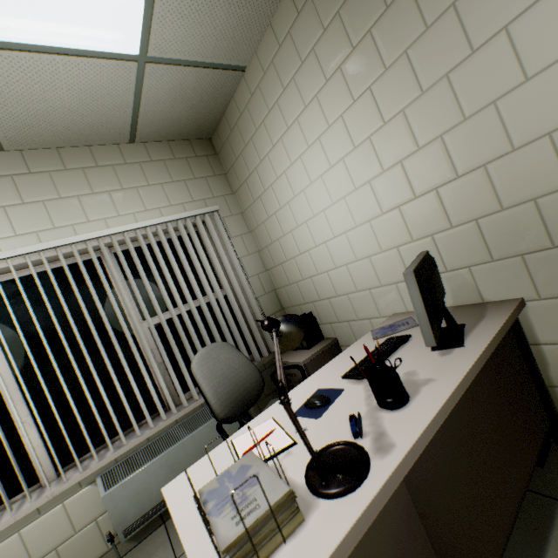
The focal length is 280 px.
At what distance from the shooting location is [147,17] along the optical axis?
1.75 meters

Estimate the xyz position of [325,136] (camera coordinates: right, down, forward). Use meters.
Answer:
(0.35, -1.07, 2.09)

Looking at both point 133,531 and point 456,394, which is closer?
point 456,394

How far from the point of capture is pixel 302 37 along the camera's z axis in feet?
6.44

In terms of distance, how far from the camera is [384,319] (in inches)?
88.7

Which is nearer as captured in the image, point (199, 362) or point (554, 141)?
point (554, 141)

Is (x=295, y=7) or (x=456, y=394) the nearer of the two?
(x=456, y=394)

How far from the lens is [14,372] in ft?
7.09

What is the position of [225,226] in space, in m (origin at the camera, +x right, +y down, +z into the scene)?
(-0.61, -0.60, 3.17)

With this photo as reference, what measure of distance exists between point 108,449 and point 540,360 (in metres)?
3.07

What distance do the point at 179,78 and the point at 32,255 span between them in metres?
1.84

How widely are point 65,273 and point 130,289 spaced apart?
0.53 metres

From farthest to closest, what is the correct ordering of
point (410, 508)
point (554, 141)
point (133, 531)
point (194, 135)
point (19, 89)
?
point (194, 135), point (133, 531), point (19, 89), point (554, 141), point (410, 508)

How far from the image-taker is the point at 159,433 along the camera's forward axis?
242cm

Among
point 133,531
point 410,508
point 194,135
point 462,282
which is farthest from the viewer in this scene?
point 194,135

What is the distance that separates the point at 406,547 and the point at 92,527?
2.42 m

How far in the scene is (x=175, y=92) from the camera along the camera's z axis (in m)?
2.40

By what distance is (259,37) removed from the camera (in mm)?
2211

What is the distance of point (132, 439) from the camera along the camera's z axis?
2.26 metres

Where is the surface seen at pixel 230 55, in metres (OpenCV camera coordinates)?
(-0.39, -1.82, 2.27)

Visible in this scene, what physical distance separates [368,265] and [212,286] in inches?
68.3

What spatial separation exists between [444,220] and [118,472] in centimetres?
294

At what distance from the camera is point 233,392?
2043 mm
